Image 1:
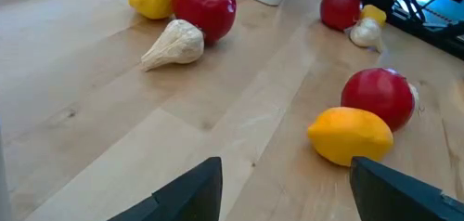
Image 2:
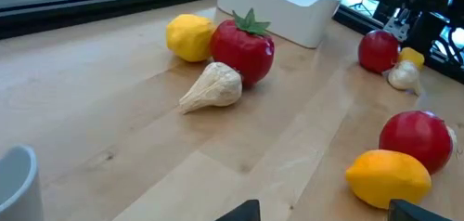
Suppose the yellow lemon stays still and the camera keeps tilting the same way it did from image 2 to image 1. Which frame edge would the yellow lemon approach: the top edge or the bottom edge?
the top edge
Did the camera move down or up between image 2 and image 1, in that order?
down
